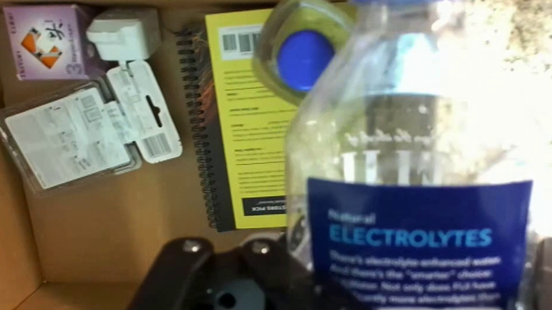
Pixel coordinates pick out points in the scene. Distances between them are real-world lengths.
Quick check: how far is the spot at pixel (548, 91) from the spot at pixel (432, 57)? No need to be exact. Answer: about 41cm
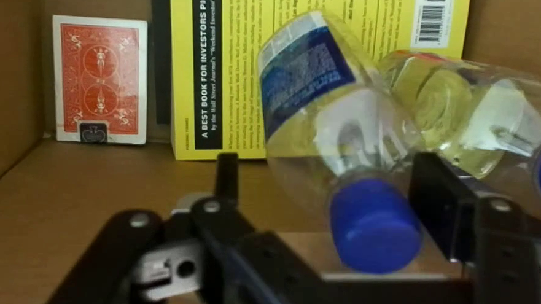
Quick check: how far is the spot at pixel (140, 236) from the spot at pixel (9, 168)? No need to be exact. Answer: about 21cm
